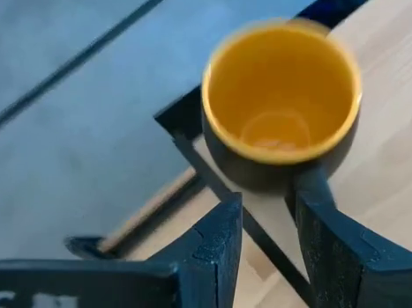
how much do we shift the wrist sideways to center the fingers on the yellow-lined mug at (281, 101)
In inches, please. 0.7 in to the right
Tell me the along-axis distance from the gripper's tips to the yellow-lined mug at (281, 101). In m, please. 0.117 m
